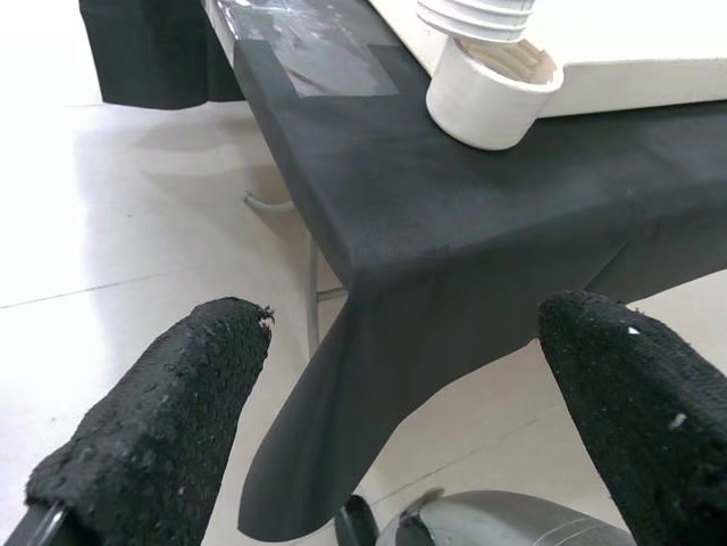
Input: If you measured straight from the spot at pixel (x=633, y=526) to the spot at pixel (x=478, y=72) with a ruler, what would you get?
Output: About 167 millimetres
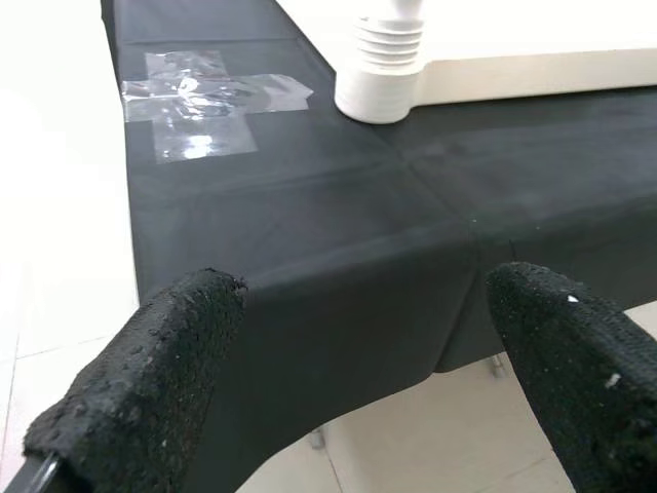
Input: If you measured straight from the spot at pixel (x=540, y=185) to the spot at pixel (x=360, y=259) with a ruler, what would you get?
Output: About 124 millimetres
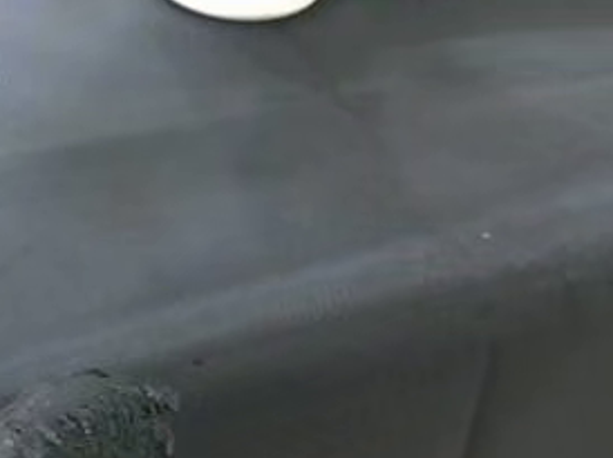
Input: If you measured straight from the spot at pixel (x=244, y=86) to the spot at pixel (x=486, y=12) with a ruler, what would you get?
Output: About 86 millimetres
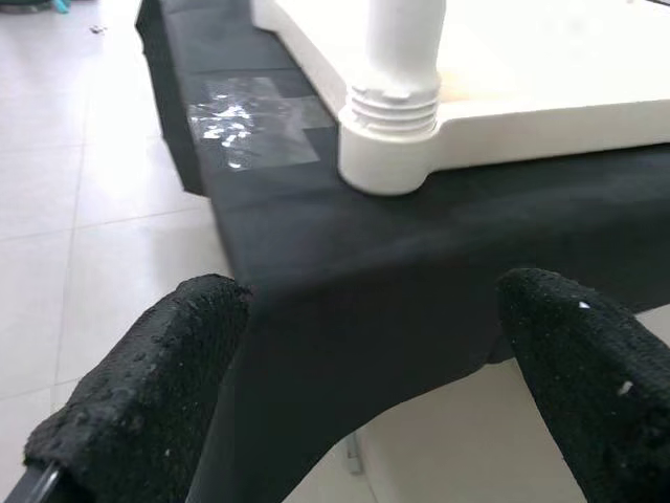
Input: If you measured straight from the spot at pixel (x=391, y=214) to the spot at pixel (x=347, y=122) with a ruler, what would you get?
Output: About 54 millimetres
